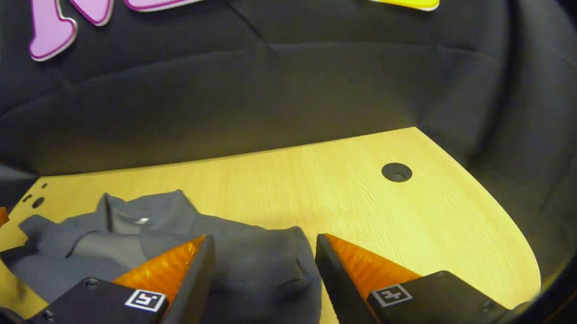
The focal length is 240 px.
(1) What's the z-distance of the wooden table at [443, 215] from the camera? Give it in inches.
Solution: 10.5 in
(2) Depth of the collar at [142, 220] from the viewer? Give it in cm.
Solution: 29.9 cm
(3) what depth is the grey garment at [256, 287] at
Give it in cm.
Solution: 20.6 cm
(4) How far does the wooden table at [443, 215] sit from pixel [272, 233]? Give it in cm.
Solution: 24.0 cm
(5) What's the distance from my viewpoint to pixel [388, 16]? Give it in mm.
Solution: 257 mm
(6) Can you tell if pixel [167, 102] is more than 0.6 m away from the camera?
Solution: no
